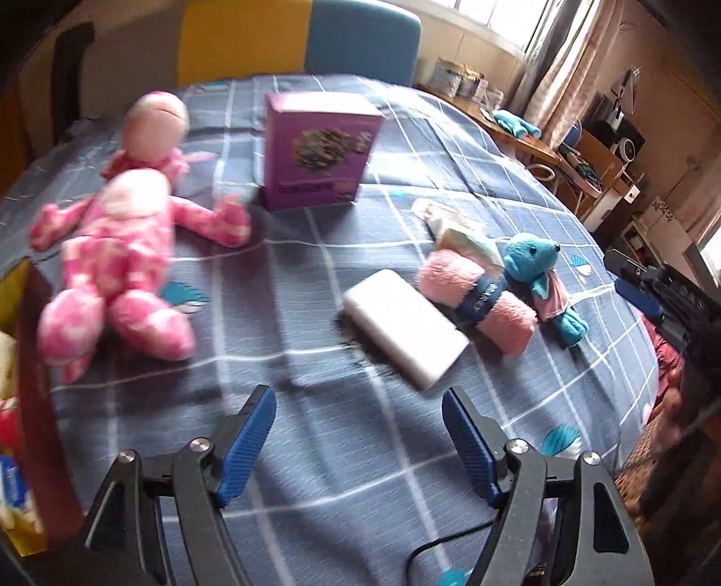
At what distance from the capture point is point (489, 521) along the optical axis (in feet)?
0.489

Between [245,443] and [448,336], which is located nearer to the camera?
[245,443]

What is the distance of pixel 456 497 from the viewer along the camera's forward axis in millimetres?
159

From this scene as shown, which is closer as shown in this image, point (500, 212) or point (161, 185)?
point (161, 185)

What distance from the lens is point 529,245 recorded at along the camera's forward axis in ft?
0.894

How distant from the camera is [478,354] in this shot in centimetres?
23.3

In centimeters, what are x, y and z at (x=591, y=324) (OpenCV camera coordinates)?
(33.9, 1.4, 29.3)

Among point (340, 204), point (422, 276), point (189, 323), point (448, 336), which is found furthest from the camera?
point (340, 204)

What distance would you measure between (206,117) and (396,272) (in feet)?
1.572

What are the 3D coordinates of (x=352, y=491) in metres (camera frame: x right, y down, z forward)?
(-0.003, 0.113, 0.151)

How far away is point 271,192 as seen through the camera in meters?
0.250

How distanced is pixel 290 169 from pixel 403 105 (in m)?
0.388

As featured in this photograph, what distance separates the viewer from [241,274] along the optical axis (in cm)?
22.1

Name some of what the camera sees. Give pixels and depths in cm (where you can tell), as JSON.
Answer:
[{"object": "pink spotted plush", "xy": [112, 252]}, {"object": "rolled pink towel", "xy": [480, 299], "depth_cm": 22.9}, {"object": "white soft block", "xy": [403, 322], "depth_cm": 21.1}, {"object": "tissue pack", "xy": [466, 237], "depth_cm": 25.4}, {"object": "blue teddy", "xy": [538, 275], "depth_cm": 27.2}, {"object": "purple box", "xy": [317, 150], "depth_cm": 22.3}]

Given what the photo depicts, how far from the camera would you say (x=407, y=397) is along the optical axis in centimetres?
19.5

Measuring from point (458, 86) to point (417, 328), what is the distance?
134.6cm

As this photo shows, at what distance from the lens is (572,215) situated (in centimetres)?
52.0

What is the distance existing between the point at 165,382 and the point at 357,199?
0.279m
